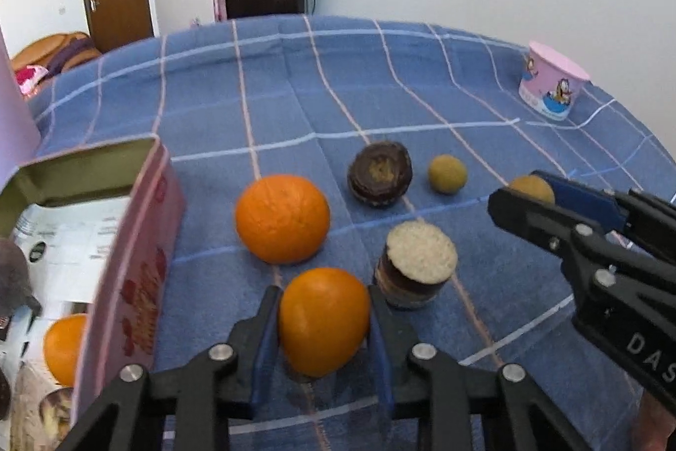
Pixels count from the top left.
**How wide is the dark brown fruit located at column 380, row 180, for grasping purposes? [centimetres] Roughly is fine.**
Best guess: 4 centimetres.

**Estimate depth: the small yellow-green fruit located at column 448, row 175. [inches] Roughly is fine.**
It's 7 inches away.

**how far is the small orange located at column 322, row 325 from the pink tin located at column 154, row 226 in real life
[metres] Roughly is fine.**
Just about 0.10 metres.

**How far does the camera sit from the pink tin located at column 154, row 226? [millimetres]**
Depth: 133 millimetres.

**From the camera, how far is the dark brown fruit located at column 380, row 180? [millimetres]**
About 173 millimetres.

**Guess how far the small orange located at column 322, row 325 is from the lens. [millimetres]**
Around 94 millimetres.

